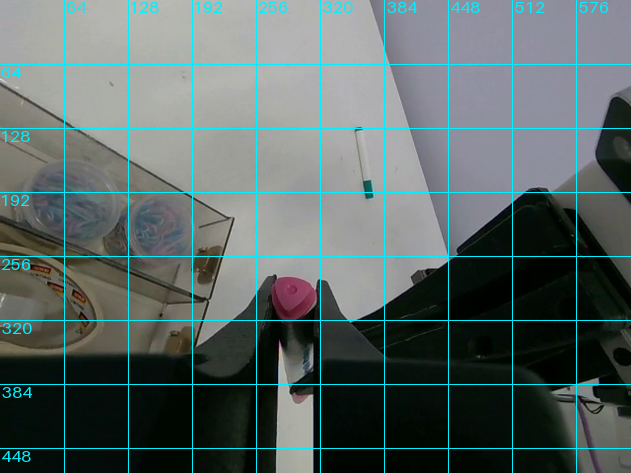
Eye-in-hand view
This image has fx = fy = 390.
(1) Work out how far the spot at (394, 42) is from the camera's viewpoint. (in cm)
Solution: 80.1
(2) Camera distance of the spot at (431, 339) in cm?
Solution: 15.3
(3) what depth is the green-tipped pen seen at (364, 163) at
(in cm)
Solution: 65.8
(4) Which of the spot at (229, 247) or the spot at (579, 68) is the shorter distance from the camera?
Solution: spot at (229, 247)
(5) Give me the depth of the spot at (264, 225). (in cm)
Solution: 46.6
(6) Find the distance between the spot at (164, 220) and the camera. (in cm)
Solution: 31.3
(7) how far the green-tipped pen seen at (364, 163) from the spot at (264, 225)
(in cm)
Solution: 26.5
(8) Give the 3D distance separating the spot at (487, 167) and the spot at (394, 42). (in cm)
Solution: 32.4
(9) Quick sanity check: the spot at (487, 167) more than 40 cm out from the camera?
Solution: yes
